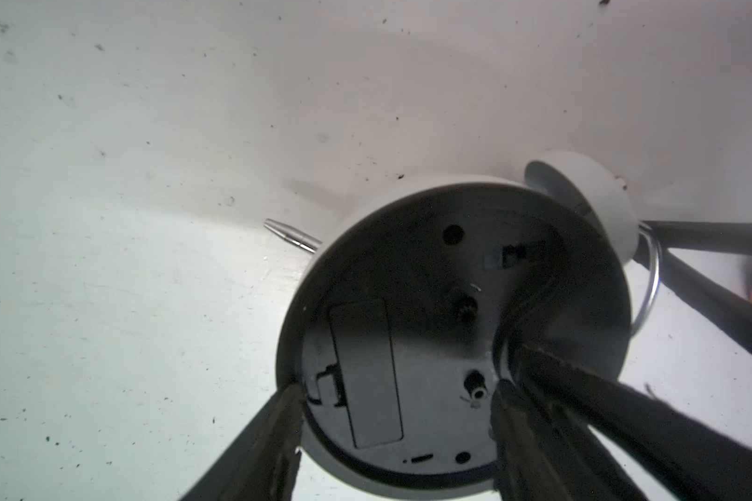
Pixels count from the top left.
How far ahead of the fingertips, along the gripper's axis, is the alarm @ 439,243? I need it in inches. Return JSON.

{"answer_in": 0.6}

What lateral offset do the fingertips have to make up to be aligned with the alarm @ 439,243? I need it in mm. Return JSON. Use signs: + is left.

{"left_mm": -12}

